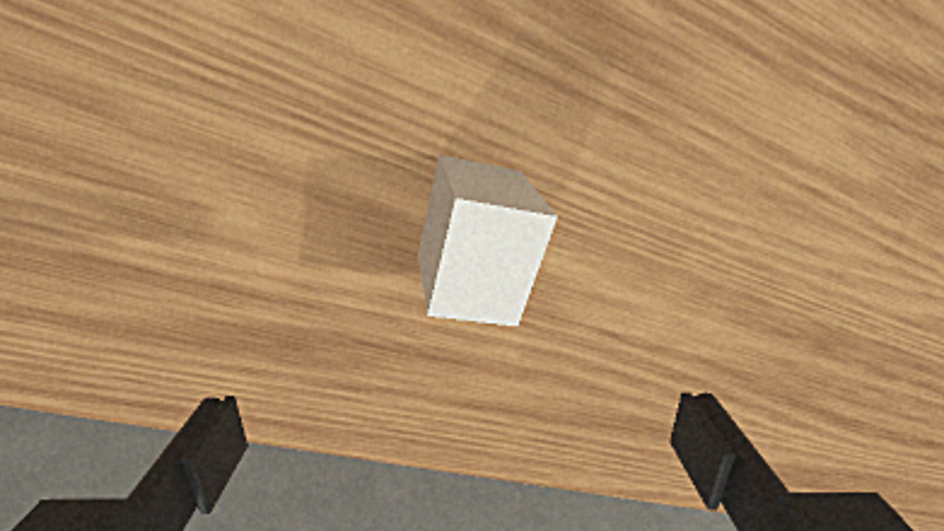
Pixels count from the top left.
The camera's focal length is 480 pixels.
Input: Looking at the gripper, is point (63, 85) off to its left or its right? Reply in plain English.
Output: That's left.
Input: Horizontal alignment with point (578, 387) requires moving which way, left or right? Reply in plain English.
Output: That's right.
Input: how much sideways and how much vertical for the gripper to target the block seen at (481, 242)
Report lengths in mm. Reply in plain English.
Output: Move 8mm to the right and 17mm up to align with the block seen at (481, 242).
